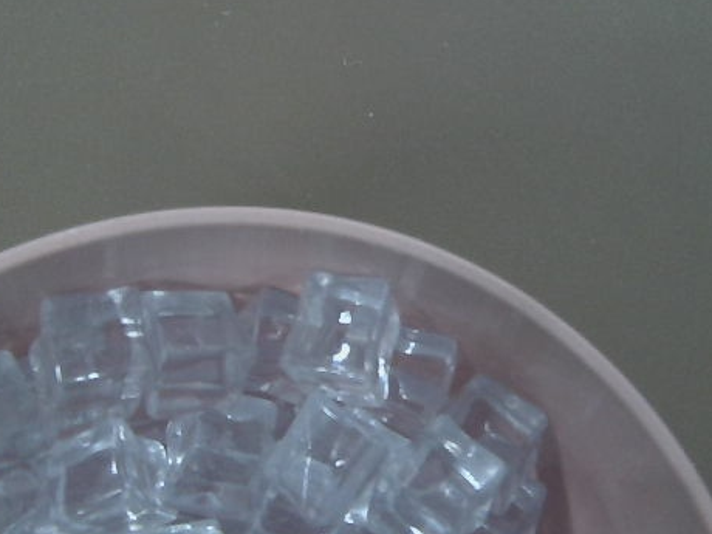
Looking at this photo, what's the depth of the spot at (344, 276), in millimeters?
approx. 164mm
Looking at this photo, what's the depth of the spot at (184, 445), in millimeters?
approx. 168mm
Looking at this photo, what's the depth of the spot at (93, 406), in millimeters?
approx. 162mm
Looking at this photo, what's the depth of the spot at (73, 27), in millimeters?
approx. 243mm
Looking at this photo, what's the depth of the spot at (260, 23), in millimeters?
approx. 246mm
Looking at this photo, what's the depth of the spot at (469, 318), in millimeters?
approx. 160mm
